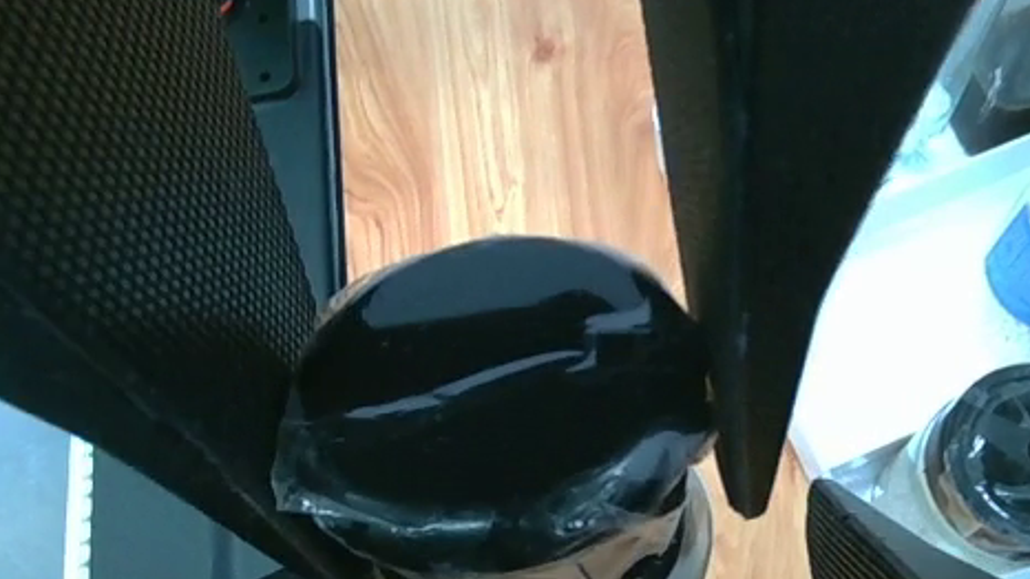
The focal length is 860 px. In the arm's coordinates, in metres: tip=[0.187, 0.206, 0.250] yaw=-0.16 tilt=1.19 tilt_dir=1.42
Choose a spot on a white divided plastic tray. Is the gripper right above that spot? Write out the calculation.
White divided plastic tray: at (902, 339)
Where the gripper would land: (629, 508)
Error right in the image ≈ 0.119 m
Error up in the image ≈ 0.124 m
Image right, in the arm's axes = (cos(yaw), sin(yaw)) = (cos(-0.16), sin(-0.16)) = (0.987, -0.159)
Image up, in the arm's axes = (-sin(yaw), cos(yaw)) = (0.159, 0.987)
Move = error right × image right + error up × image up = 0.119 × (0.987, -0.159) + 0.124 × (0.159, 0.987) = (0.137, 0.103) m
New position = tip + move = (0.187, 0.206) + (0.137, 0.103) = (0.324, 0.309) m
Length of the move = √(0.137² + 0.103²) = 0.171 m
Lined up (within 0.02 m)? 0.171 ≥ 0.02, so no
